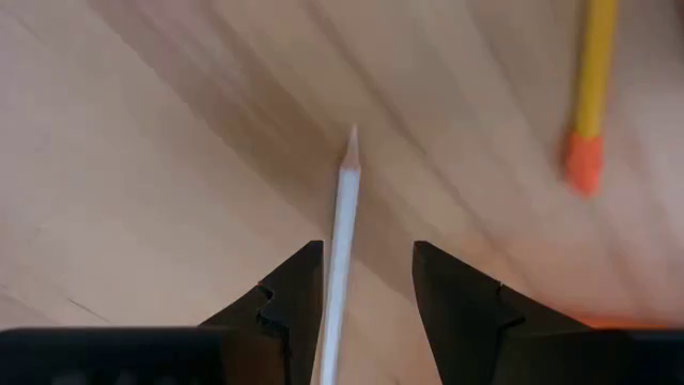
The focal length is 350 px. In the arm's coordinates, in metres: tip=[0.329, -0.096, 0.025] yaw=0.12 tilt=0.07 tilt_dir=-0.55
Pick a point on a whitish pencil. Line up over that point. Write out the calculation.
Whitish pencil: pixel (350, 169)
Where the gripper would land: (362, 211)
Error right in the image: about -0.005 m
Error up in the image: about 0.019 m
Image right, in the arm's axes = (cos(yaw), sin(yaw)) = (cos(0.12), sin(0.12)) = (0.993, 0.120)
Image up, in the arm's axes = (-sin(yaw), cos(yaw)) = (-0.120, 0.993)
Move = error right * image right + error up * image up = -0.005 * (0.993, 0.120) + 0.019 * (-0.120, 0.993) = (-0.007, 0.018) m
New position = tip + move = (0.329, -0.096) + (-0.007, 0.018) = (0.322, -0.078) m
Length of the move = sqrt((-0.007)^2 + 0.018^2) = 0.019 m
Lined up already (within 0.02 m)? 0.019 < 0.02, so yes
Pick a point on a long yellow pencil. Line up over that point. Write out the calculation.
Long yellow pencil: pixel (585, 154)
Where the gripper would land: (362, 211)
Error right in the image: about 0.083 m
Error up in the image: about 0.023 m
Image right, in the arm's axes = (cos(yaw), sin(yaw)) = (cos(0.12), sin(0.12)) = (0.993, 0.120)
Image up, in the arm's axes = (-sin(yaw), cos(yaw)) = (-0.120, 0.993)
Move = error right * image right + error up * image up = 0.083 * (0.993, 0.120) + 0.023 * (-0.120, 0.993) = (0.080, 0.033) m
New position = tip + move = (0.329, -0.096) + (0.080, 0.033) = (0.409, -0.063) m
Length of the move = sqrt(0.080^2 + 0.033^2) = 0.087 m
Lined up already (within 0.02 m)? 0.087 >= 0.02, so no
